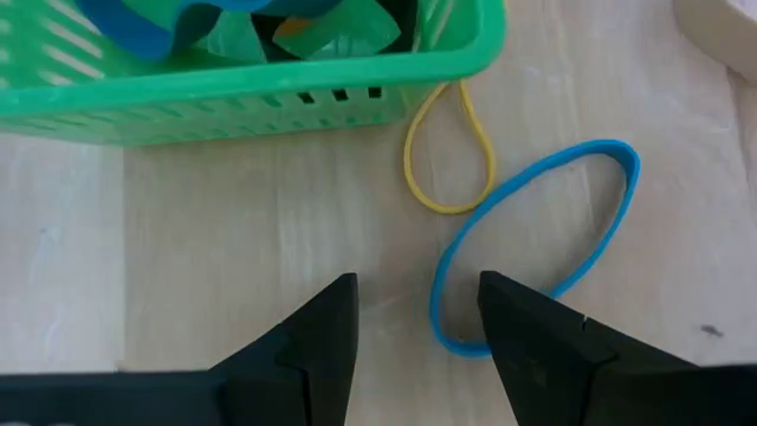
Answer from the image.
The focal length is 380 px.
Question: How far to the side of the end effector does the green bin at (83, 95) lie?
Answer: Around 6.0 cm to the left.

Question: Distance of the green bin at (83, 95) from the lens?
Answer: Around 6.4 cm.

